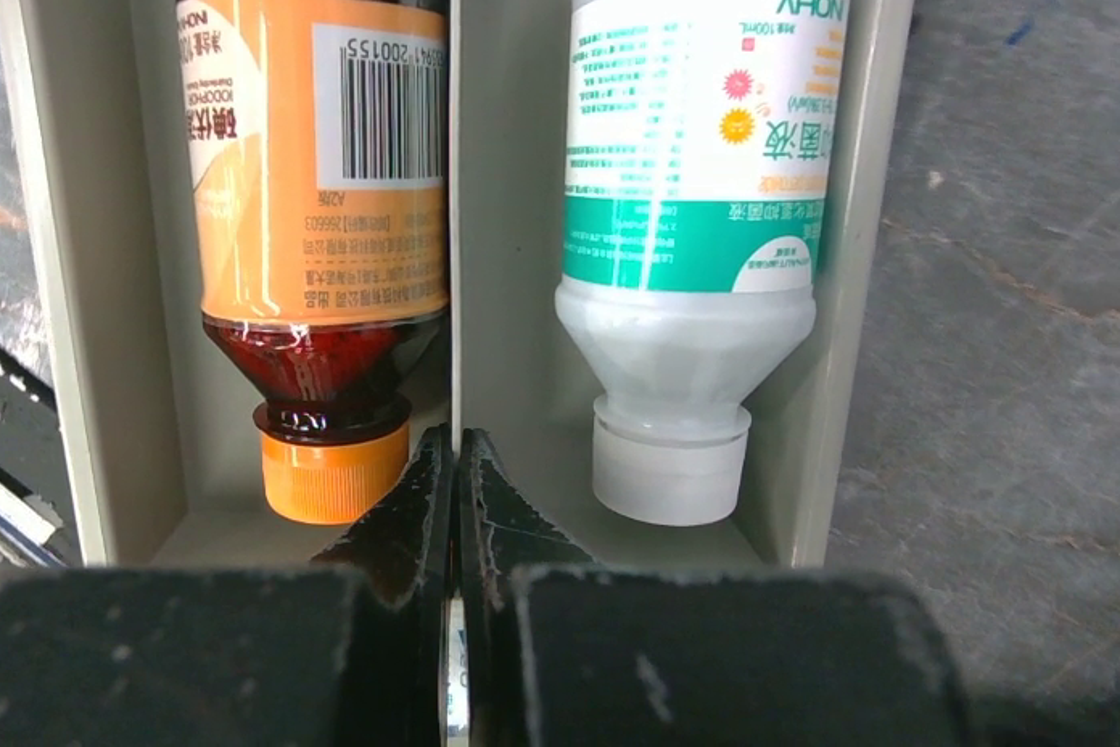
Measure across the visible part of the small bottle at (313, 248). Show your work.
True size ≈ 4.1 cm
Edge pixels: (200, 248), (443, 248)
Apparent size = 443 - 200 = 243 px
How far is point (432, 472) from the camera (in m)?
0.113
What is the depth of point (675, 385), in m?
0.121
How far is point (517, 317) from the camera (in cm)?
15.8
